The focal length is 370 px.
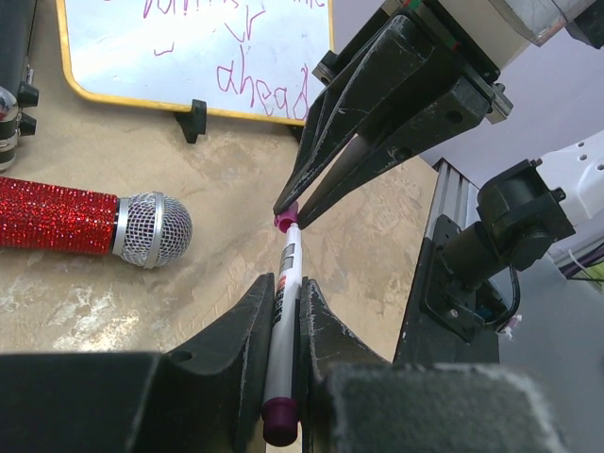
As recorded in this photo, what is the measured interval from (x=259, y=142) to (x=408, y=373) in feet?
1.313

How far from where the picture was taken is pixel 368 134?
210 millimetres

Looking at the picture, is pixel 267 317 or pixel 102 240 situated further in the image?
pixel 102 240

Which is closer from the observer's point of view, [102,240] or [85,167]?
[102,240]

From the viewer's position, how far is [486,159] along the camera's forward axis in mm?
663

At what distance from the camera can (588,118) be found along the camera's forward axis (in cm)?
57.4

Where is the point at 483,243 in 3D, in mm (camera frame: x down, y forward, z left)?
(16, 409, -196)

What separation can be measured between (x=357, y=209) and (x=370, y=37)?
26.3 cm

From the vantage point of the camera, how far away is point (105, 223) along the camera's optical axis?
8.48 inches

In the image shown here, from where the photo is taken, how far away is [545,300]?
22.13 inches

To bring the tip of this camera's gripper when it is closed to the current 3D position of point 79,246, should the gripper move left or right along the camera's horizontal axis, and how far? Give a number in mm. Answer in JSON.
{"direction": "left", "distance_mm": 126}

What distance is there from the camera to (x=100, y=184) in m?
0.275

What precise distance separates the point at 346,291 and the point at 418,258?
14.8 cm

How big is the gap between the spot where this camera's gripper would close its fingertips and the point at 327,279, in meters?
0.200

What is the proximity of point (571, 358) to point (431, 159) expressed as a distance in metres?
0.388

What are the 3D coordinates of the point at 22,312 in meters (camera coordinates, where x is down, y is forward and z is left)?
(0.046, 0.201, 0.158)

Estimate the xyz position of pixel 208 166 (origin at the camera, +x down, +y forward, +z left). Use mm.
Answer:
(-60, 349, 95)

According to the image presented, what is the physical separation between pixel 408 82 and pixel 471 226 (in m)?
0.297

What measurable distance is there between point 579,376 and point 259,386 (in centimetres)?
55.6

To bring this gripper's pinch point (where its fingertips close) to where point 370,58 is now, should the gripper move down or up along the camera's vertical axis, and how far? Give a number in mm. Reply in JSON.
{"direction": "up", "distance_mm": 101}

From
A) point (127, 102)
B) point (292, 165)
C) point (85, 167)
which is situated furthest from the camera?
point (292, 165)

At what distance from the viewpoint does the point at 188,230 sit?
244mm

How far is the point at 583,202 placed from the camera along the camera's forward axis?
339 mm

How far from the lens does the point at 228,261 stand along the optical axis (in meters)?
0.297

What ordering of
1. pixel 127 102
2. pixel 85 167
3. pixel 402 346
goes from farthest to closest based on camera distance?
pixel 402 346, pixel 127 102, pixel 85 167

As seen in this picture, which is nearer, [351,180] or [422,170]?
[351,180]

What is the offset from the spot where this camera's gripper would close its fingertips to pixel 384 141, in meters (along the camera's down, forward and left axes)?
(-0.070, 0.043, -0.048)
